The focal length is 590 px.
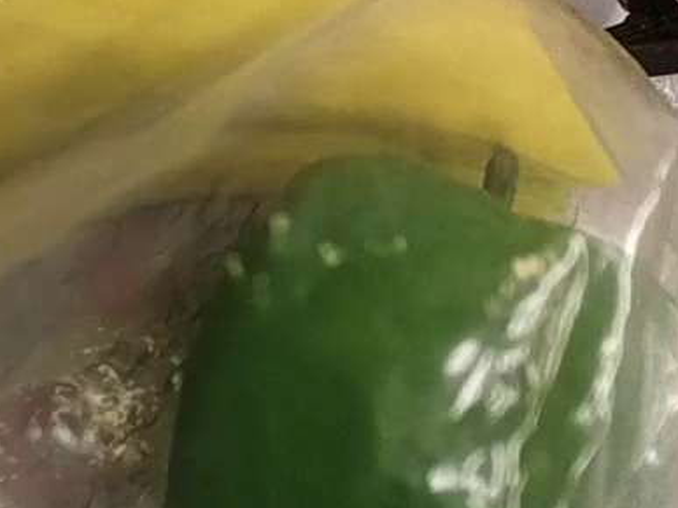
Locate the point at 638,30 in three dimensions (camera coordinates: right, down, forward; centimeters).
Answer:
(8.5, -6.4, 14.6)

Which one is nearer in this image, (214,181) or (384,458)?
(384,458)

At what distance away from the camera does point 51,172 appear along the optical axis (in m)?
0.120

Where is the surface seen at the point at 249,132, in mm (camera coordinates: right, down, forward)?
(-20, -28, 132)

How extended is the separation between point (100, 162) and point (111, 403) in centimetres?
5.4

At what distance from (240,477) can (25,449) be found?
4.9 centimetres

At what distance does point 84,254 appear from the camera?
11.5 centimetres

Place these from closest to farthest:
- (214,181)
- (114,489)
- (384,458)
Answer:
(384,458)
(114,489)
(214,181)

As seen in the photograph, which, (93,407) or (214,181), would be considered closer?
(93,407)

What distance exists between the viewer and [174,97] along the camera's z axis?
13.2 cm

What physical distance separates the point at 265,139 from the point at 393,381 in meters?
0.072

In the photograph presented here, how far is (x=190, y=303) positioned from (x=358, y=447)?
0.054m

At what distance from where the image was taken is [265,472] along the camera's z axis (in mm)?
78

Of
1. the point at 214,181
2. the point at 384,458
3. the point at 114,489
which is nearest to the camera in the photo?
the point at 384,458

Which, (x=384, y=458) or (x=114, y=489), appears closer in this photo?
(x=384, y=458)

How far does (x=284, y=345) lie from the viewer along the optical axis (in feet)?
0.271

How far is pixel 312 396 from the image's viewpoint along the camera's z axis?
0.260ft

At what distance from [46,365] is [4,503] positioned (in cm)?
2.9

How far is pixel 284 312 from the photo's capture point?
0.084m

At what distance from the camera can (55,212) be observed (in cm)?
11.7

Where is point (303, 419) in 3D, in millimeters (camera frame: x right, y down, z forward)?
(-5, 23, 79)

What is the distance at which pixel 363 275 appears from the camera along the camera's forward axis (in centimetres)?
8.4

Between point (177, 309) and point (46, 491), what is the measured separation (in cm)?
4.5
